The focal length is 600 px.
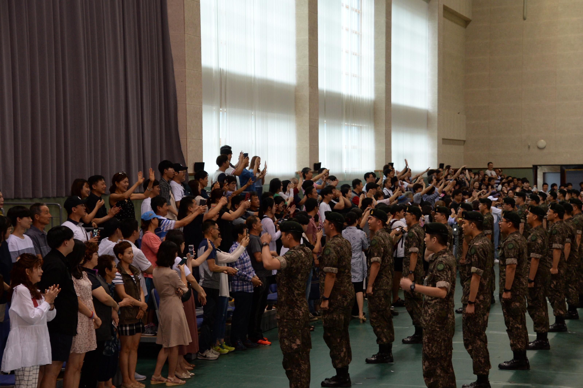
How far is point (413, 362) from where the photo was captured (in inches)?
306

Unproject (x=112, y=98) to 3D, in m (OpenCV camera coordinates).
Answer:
(-3.07, -1.64, 10.27)

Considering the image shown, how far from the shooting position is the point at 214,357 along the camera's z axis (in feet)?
25.4

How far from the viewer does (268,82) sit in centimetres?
1537

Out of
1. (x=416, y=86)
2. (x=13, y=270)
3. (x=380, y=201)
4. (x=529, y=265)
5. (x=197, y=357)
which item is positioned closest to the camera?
(x=13, y=270)

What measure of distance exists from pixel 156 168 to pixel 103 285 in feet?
18.4

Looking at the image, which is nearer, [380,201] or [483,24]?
[380,201]

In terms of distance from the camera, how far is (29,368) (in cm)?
516

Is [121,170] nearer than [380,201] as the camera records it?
Yes

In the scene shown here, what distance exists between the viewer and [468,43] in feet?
95.5

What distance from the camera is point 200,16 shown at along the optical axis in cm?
1264

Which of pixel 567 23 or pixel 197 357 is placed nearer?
pixel 197 357

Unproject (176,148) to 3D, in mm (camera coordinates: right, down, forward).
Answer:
(-2303, -903, 11961)

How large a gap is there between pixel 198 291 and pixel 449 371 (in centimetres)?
305

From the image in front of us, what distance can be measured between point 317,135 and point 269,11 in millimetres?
3740

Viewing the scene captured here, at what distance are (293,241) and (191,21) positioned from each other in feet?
24.8

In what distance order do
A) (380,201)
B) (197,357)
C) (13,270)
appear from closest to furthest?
(13,270), (197,357), (380,201)

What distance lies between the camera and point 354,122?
65.6 ft

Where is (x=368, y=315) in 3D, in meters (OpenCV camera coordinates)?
(1.28, 2.02, 9.95)

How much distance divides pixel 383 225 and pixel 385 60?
1399cm

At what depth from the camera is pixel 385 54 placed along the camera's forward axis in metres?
21.2

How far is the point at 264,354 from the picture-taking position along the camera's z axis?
801 centimetres

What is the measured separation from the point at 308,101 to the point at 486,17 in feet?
52.7
